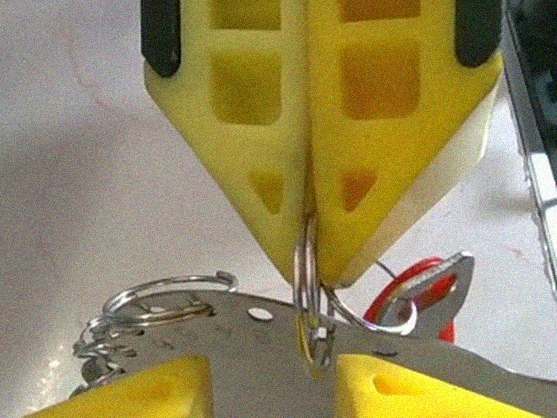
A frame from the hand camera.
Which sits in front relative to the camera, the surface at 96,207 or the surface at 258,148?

The surface at 258,148 is the nearer one.

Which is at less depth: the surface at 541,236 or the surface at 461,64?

That would be the surface at 461,64.

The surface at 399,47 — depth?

Roughly 8 centimeters.

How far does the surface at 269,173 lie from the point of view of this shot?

Roughly 9 centimeters from the viewpoint.

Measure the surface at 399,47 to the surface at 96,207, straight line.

It comes to 30 centimeters.

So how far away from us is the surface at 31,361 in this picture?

About 30 centimeters from the camera.

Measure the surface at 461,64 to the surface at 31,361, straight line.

roughly 27 centimeters

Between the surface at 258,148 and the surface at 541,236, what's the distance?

~26 centimeters

